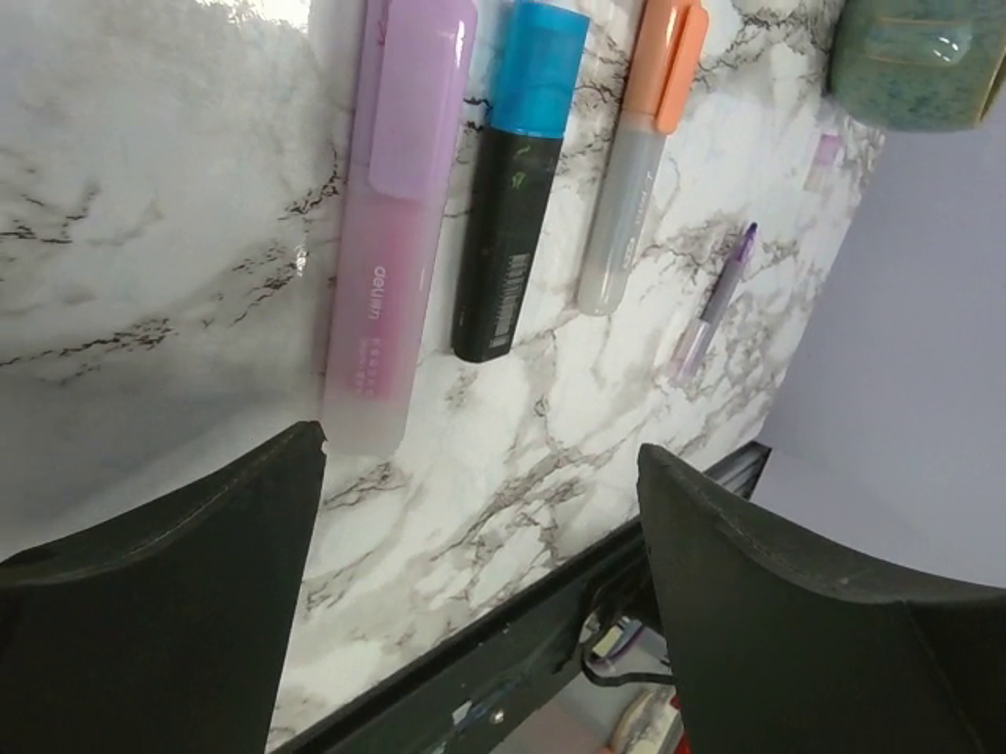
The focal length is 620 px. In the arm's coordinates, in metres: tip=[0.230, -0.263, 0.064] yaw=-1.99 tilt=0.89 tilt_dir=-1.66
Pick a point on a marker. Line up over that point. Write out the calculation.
Marker: pixel (417, 40)
Where the gripper would land: (349, 382)
Error right in the image ≈ 0.028 m
Error up in the image ≈ 0.085 m
Image right, in the arm's axes = (cos(yaw), sin(yaw)) = (cos(-1.99), sin(-1.99)) = (-0.407, -0.913)
Image up, in the arm's axes = (-sin(yaw), cos(yaw)) = (0.913, -0.407)
Move = error right × image right + error up × image up = 0.028 × (-0.407, -0.913) + 0.085 × (0.913, -0.407) = (0.066, -0.060) m
Target = tip + move = (0.230, -0.263) + (0.066, -0.060) = (0.296, -0.323) m
Distance to move = √(0.066² + (-0.060)²) = 0.089 m
Already lined up (within 0.02 m)? 0.089 ≥ 0.02, so no
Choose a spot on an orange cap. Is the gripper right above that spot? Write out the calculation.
Orange cap: pixel (676, 24)
Where the gripper would land: (349, 382)
Error right in the image ≈ 0.137 m
Error up in the image ≈ 0.081 m
Image right, in the arm's axes = (cos(yaw), sin(yaw)) = (cos(-1.99), sin(-1.99)) = (-0.407, -0.913)
Image up, in the arm's axes = (-sin(yaw), cos(yaw)) = (0.913, -0.407)
Move = error right × image right + error up × image up = 0.137 × (-0.407, -0.913) + 0.081 × (0.913, -0.407) = (0.018, -0.158) m
Target = tip + move = (0.230, -0.263) + (0.018, -0.158) = (0.248, -0.421) m
Distance to move = √(0.018² + (-0.158)²) = 0.159 m
Lined up (within 0.02 m)? 0.159 ≥ 0.02, so no
